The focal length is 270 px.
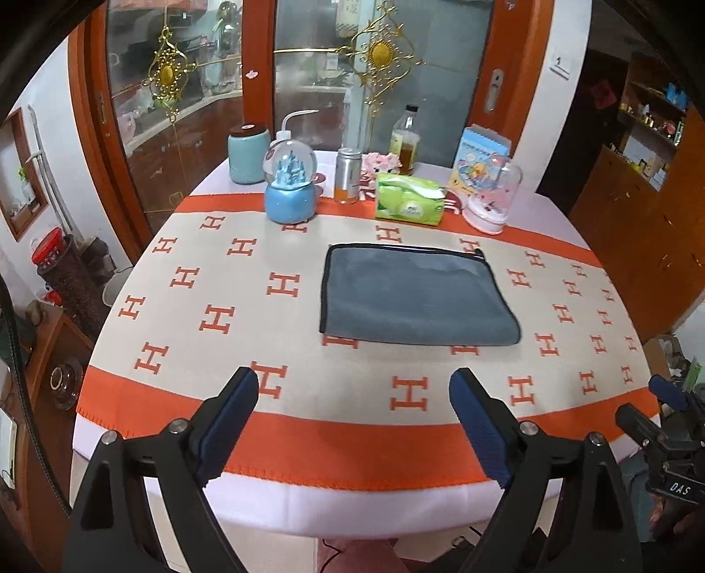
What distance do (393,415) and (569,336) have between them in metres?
0.382

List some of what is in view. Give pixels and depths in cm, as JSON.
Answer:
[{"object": "counter", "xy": [353, 445], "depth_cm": 26.7}, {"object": "green tissue pack", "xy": [409, 201], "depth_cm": 49.1}, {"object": "blue snow globe", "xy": [290, 187], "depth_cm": 44.4}, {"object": "pink dome toy", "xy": [492, 199], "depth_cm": 50.4}, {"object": "grey towel", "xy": [414, 298], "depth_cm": 39.2}]

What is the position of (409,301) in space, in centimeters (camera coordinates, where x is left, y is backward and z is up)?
(-8.4, -38.6, -0.4)

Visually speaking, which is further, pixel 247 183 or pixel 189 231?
pixel 247 183

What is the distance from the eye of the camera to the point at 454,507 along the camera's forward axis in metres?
0.223

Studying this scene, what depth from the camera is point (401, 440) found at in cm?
27.5

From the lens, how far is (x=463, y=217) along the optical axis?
577 mm

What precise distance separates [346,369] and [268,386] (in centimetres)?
9.8

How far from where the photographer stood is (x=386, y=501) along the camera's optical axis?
0.229 m

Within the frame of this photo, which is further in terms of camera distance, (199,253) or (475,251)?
(475,251)

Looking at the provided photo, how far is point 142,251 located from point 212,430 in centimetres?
148.7

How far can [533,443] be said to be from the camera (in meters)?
0.062

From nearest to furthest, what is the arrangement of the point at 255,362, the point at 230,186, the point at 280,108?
the point at 255,362 → the point at 230,186 → the point at 280,108

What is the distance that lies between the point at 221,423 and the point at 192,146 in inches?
42.45

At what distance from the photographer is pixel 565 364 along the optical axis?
34.9cm

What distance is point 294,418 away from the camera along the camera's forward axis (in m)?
0.281

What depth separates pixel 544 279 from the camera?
478 mm

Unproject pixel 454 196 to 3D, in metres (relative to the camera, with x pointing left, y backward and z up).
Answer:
(-0.276, -0.645, 0.270)
